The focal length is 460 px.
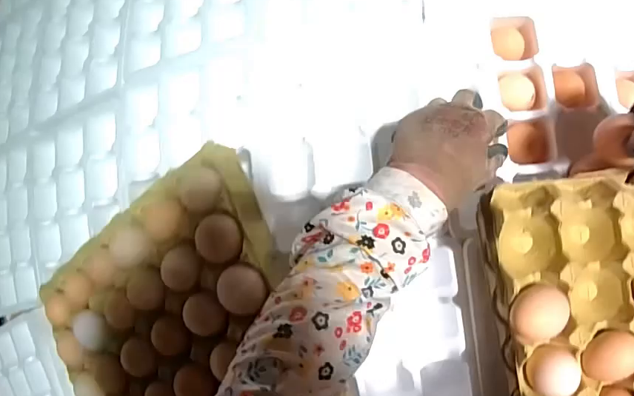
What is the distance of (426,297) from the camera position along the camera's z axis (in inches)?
20.11

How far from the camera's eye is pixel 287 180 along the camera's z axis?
0.468 m

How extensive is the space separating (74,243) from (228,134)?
0.254m

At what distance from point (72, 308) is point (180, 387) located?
0.521 feet

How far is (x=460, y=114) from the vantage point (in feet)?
1.092

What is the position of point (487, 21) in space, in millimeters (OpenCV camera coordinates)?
(163, -193, 433)

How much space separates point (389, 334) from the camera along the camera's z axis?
512 mm

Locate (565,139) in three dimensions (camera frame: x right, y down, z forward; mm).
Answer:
(240, -67, 403)

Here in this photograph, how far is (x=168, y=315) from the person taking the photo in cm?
39.7

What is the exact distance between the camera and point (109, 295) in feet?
1.354

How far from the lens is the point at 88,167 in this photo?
522 mm

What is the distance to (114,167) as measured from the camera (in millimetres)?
514

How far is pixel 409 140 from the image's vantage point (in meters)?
0.344

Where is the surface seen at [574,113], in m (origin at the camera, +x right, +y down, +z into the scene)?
(0.251, -0.096, 0.402)
